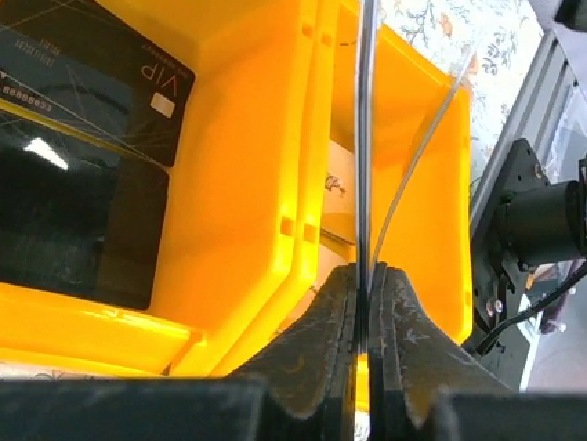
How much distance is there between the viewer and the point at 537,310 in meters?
0.440

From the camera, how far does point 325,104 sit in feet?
0.788

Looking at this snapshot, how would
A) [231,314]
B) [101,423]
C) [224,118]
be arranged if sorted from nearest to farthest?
[101,423] < [231,314] < [224,118]

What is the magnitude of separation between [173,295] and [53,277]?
44 millimetres

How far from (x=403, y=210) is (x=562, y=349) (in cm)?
29.5

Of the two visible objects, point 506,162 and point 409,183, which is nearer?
point 409,183

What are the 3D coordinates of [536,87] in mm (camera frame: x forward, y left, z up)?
(593, -255, 140)

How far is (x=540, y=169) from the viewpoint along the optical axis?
1.759 ft

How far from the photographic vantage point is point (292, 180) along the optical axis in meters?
0.223

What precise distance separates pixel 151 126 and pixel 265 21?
0.227 ft

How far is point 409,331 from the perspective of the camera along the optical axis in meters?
0.096

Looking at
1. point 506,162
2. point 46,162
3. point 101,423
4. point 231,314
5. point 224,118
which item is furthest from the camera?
point 506,162

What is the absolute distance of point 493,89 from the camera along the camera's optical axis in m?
0.529

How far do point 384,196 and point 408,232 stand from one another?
0.032 metres

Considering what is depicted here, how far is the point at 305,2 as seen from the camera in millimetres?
250

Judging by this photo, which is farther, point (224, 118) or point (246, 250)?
point (224, 118)

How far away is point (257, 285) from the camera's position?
8.33 inches

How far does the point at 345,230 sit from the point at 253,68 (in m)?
0.120

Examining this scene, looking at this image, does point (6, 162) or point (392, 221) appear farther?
point (392, 221)

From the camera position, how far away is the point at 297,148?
0.229m

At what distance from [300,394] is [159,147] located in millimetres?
219

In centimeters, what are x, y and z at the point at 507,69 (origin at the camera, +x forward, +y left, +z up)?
(56.0, -21.1, 14.9)

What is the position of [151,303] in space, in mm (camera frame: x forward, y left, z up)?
(257, 58, -34)
